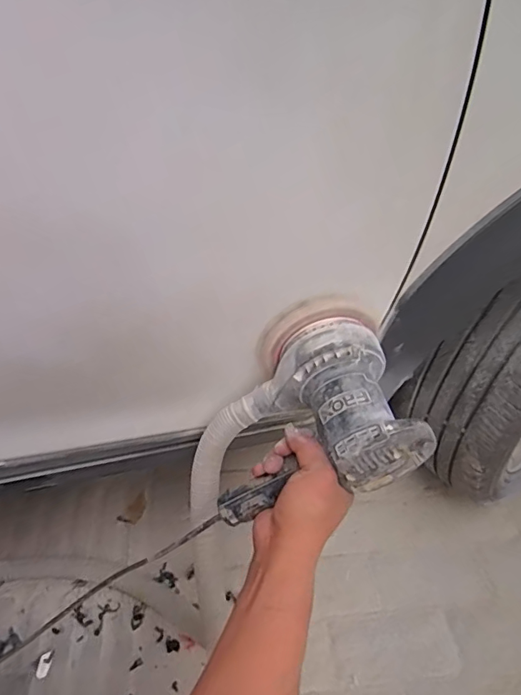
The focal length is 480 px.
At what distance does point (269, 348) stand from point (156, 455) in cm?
22.7

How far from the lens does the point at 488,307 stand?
65.6 cm

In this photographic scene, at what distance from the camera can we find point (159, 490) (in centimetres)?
96.9

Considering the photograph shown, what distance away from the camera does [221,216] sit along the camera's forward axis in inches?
19.26

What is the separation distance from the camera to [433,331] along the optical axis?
58.2 cm

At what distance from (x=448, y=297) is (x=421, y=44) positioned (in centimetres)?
25.5

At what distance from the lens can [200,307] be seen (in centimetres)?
53.6

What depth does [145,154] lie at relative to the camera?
16.68 inches

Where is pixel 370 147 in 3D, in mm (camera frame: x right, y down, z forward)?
(106, -192, 467)

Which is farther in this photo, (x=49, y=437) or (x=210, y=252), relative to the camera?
(x=49, y=437)

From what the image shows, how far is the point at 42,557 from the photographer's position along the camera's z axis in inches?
33.65

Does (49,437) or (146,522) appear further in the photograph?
(146,522)

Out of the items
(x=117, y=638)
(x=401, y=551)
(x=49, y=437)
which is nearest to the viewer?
(x=49, y=437)

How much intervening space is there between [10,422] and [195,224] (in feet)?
0.981

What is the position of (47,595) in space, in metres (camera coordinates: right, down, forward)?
(-0.358, 0.416, 0.812)

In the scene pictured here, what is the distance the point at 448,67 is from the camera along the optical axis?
0.410 meters

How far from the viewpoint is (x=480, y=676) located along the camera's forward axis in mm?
743

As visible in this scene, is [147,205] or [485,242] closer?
[147,205]

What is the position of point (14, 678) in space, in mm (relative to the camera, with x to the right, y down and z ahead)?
(-368, 496, 726)

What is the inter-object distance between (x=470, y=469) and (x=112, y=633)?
0.621 m

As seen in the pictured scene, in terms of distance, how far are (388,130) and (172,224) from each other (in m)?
0.224

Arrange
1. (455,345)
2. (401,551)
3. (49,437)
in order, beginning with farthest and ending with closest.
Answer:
(401,551) > (455,345) > (49,437)

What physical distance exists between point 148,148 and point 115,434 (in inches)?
13.32
